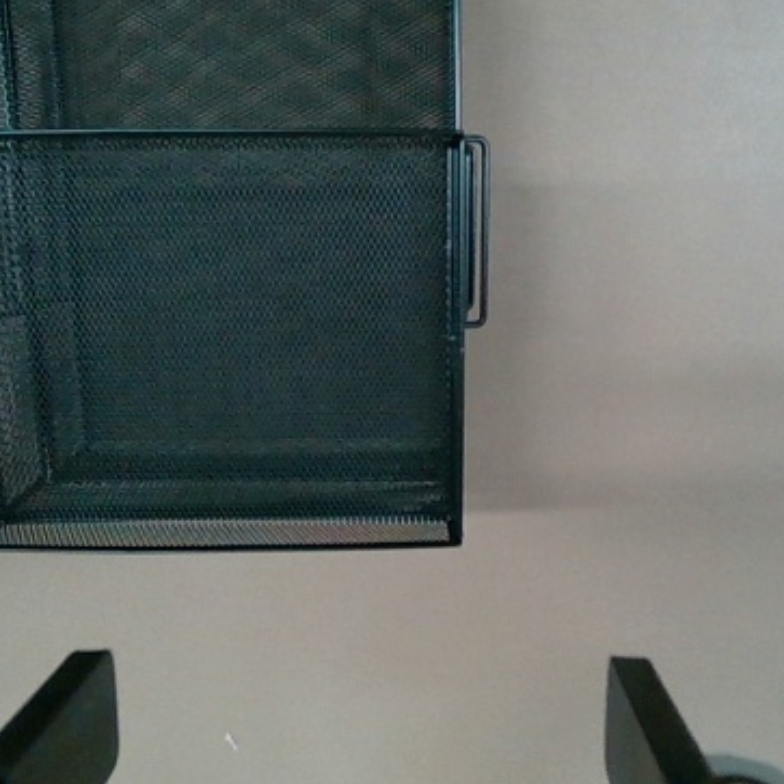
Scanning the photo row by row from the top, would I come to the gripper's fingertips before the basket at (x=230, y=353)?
no

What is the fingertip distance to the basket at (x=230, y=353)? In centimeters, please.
39.5 centimeters

